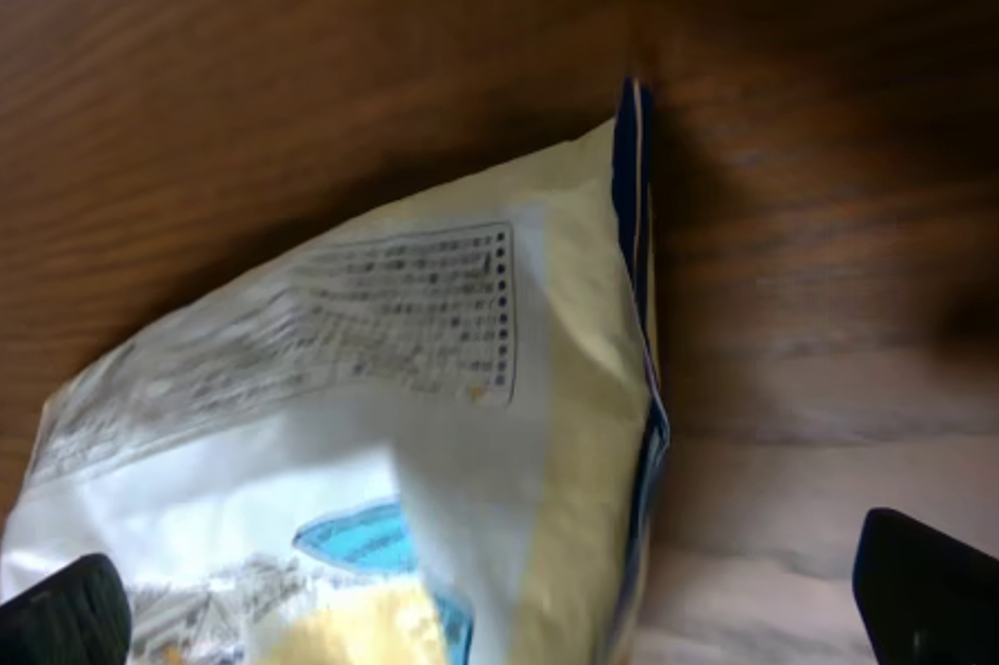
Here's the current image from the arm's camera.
Operator: need to line the fingers up with the snack bag at <350, 459>, which way, left or right?
Robot: left
Operator: How far to go forward till I'm level with the snack bag at <350, 459>? In centimeters, please. Number only.
Robot: 3.9
